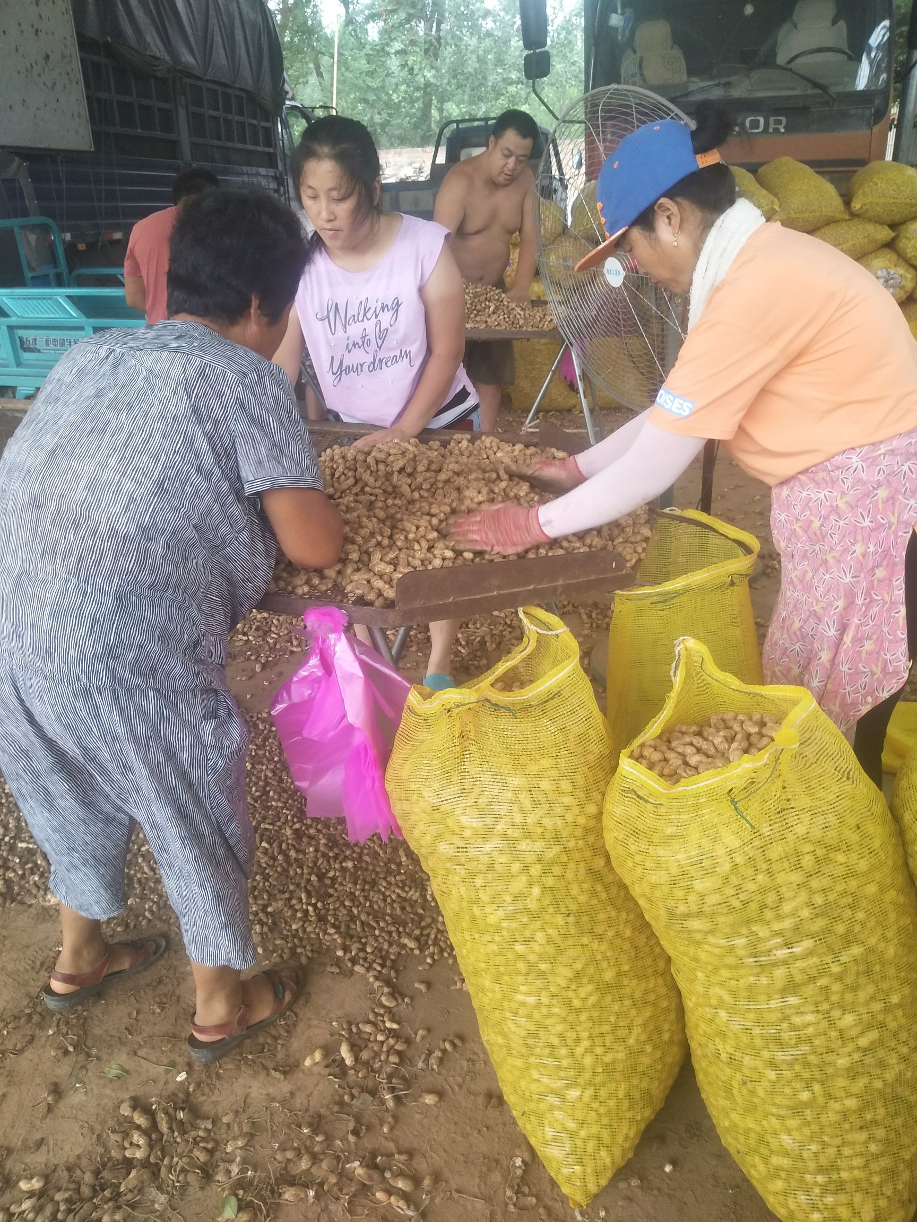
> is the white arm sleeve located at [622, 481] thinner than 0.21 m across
yes
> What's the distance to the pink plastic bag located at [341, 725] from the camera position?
1.84 m
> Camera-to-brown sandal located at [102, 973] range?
1.97 m
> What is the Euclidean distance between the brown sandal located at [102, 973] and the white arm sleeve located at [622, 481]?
1.28 m
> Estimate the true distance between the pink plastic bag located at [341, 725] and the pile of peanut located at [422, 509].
0.39 m
